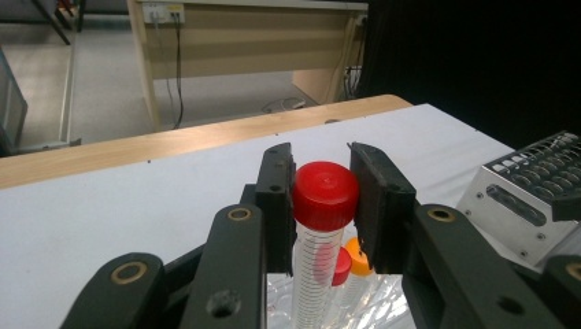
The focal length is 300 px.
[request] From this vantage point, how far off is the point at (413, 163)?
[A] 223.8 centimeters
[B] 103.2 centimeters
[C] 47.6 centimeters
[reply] [C]
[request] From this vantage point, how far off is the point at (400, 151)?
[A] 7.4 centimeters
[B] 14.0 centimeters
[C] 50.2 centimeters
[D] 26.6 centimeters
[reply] [C]
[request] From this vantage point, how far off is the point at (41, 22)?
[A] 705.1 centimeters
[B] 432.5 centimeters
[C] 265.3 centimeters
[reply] [C]
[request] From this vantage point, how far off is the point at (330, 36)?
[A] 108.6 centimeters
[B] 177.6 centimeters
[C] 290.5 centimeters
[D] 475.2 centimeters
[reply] [B]
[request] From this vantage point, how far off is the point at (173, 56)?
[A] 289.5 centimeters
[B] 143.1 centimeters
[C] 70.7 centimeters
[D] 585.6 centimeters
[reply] [B]
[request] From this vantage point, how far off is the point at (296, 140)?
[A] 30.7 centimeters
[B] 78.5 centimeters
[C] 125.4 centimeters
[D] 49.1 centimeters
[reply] [D]
